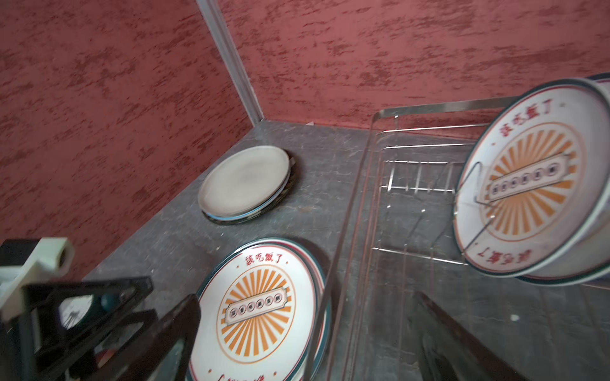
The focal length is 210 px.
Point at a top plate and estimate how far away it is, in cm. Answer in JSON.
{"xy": [246, 179], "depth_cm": 48.2}
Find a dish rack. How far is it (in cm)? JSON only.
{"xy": [543, 327], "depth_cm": 21.0}
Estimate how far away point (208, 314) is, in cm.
29.1
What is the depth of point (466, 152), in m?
0.384
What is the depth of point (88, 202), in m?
0.479
